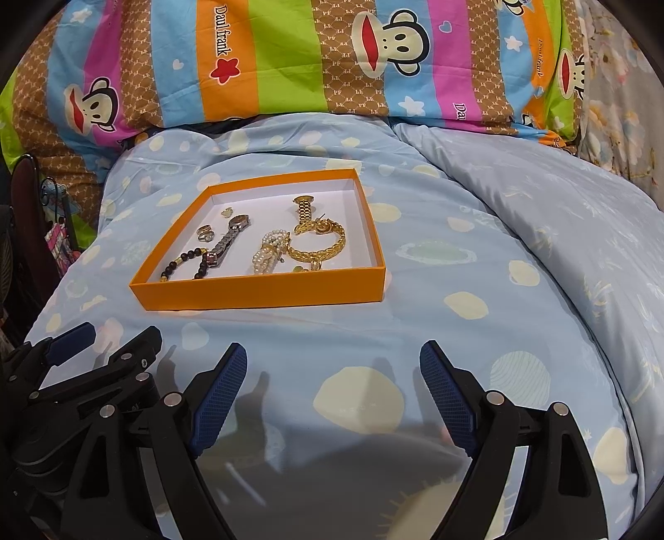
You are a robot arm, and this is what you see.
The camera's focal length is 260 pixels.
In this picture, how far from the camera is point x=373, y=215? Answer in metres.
0.276 m

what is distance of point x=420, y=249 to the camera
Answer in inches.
8.8 in

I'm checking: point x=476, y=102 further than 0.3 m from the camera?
yep

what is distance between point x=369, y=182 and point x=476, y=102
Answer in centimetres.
49.1 cm

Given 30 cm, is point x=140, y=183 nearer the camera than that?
nope

